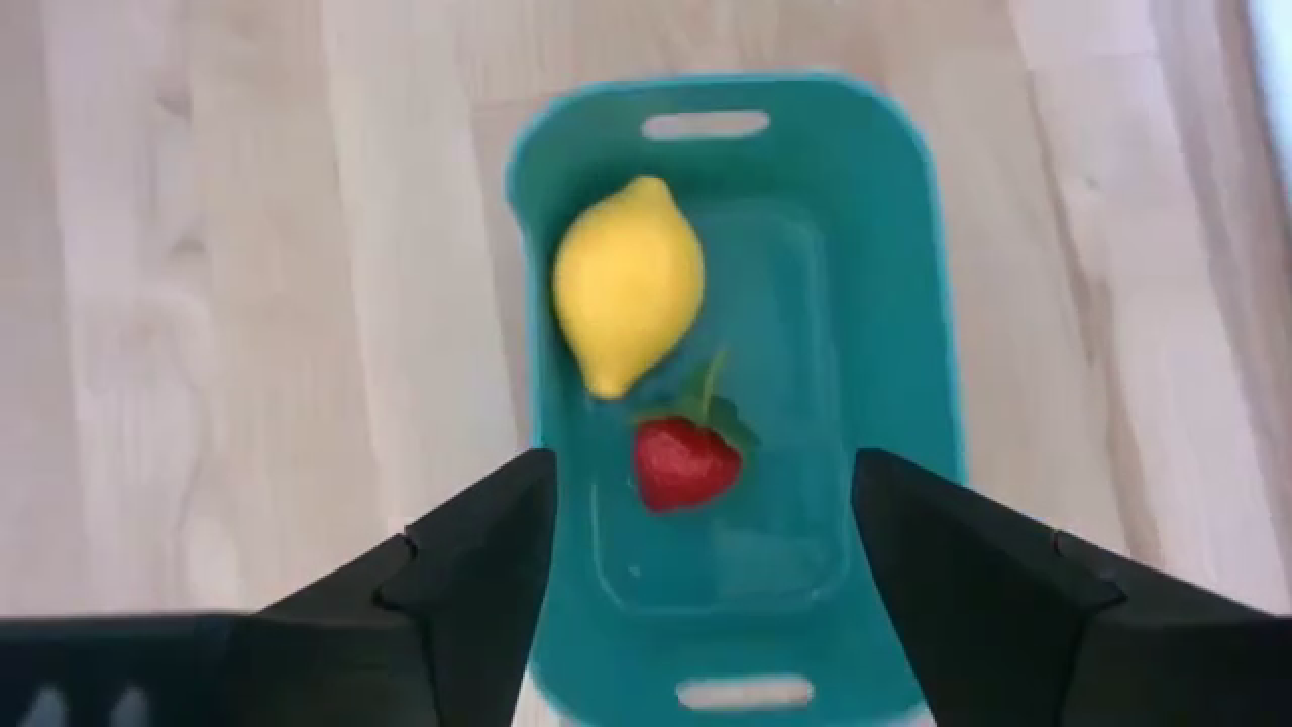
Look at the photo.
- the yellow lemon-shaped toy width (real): 0.045 meters.
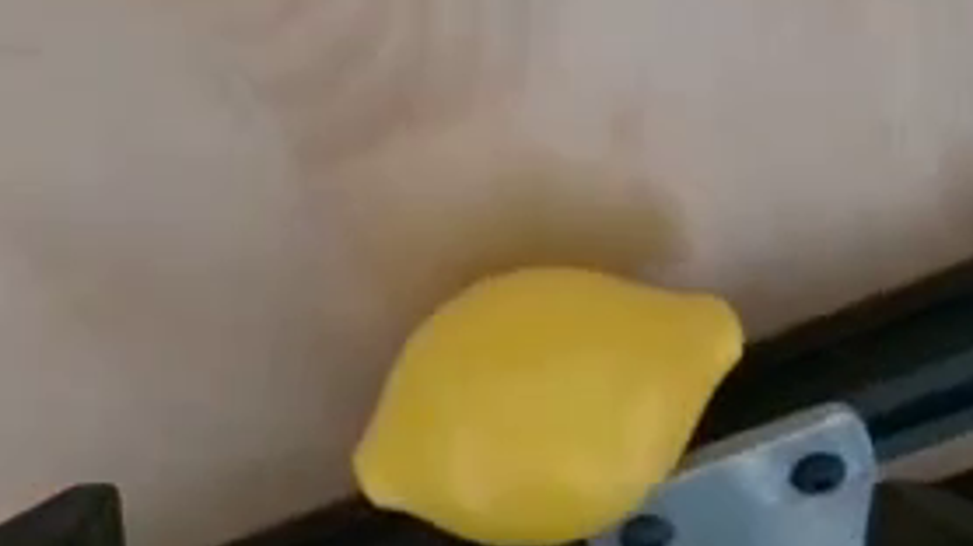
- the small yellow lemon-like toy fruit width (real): 0.049 meters.
